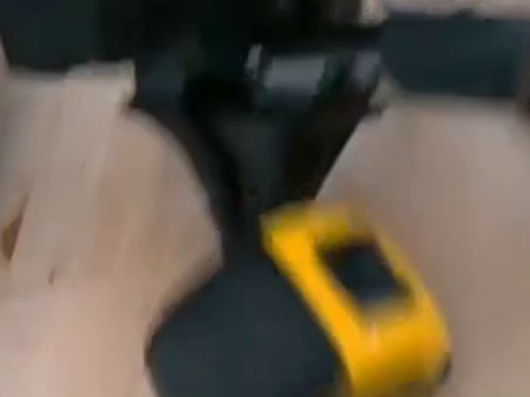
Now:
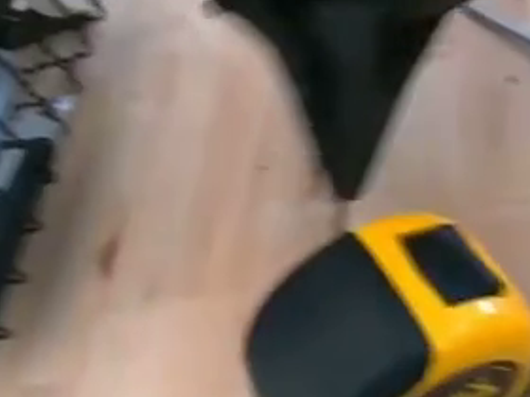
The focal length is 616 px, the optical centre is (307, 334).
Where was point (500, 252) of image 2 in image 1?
[408, 251]
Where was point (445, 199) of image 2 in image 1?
[354, 187]
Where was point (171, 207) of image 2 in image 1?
[77, 186]
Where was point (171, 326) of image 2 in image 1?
[74, 310]
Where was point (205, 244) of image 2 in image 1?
[111, 226]
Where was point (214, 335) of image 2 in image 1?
[119, 321]
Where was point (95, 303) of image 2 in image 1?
out of view
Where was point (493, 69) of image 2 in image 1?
hidden
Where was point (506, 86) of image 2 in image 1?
hidden
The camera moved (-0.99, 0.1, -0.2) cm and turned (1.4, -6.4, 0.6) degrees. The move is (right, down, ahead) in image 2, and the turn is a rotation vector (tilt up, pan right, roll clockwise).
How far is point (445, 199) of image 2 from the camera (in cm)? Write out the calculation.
Same point in image 1: (354, 187)
Lens distortion: small
With the camera's turn undone = (354, 187) rotated by (-1.4, 6.4, -0.6) degrees = (422, 200)
Disparity in x = 422 − 445 = -23 px
Pixels from centre = 422 − 307 = 115 px
Depth = (focal length × move right − pixels from centre × move ahead) / disparity = (616 × (-0.99) − 115 × (-0.2)) / (-23) = (-609.84 − (-23)) / (-23) = -586.84 / (-23) = 25.5 cm
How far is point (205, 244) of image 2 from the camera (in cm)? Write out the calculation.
Same point in image 1: (111, 226)
Lens distortion: small
With the camera's turn undone = (111, 226) rotated by (-1.4, 6.4, -0.6) degrees = (184, 246)
Disparity in x = 184 − 205 = -21 px
Pixels from centre = 184 − 307 = -123 px
Depth = (focal length × move right − pixels from centre × move ahead) / disparity = (616 × (-0.99) − (-123) × (-0.2)) / (-21) = (-609.84 − 24.6) / (-21) = -634.44 / (-21) = 30.2 cm
